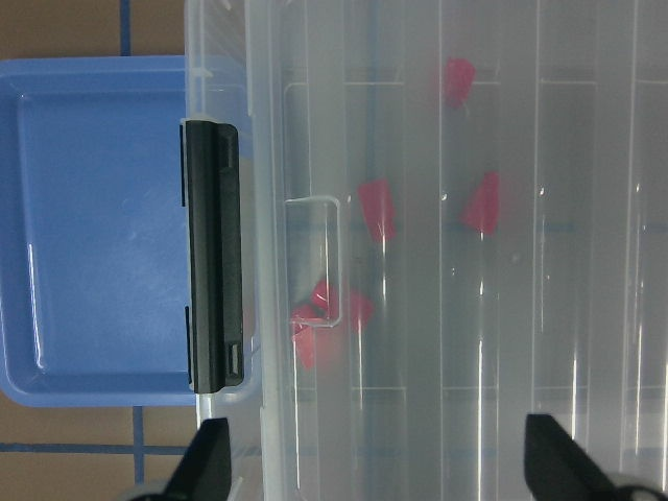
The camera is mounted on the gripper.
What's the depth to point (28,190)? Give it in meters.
0.471 m

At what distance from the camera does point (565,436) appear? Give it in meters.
0.129 m

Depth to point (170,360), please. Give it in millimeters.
482 mm

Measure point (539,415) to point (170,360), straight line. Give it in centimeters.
41.5 cm

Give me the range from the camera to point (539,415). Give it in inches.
5.5 in

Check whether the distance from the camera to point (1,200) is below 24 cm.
No

